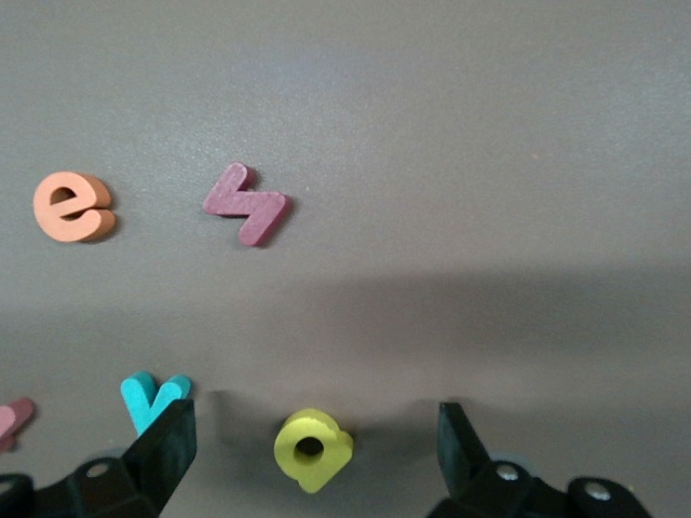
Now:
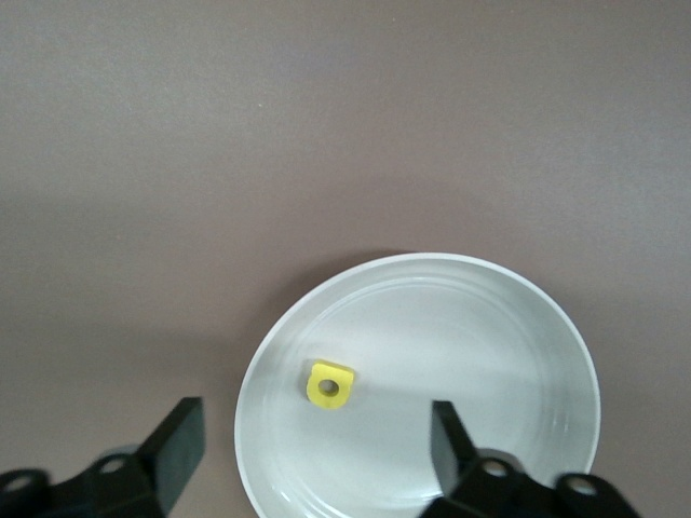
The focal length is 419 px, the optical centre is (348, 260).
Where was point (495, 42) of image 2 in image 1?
out of view
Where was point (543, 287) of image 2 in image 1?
out of view
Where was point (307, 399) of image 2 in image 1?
out of view
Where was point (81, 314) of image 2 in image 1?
[498, 298]
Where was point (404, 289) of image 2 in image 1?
out of view
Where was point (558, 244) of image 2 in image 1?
out of view
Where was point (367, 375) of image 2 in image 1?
out of view
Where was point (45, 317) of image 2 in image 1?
[445, 317]
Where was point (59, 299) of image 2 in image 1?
[461, 283]
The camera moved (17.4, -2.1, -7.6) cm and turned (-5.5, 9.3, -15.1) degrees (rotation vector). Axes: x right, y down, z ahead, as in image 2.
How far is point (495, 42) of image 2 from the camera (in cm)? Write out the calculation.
Match in image 1: out of view, so can't triangulate
Depth by eye ≈ 21.8 cm
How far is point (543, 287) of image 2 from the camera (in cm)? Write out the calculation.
Match in image 1: out of view, so can't triangulate
Depth by eye ≈ 24.0 cm
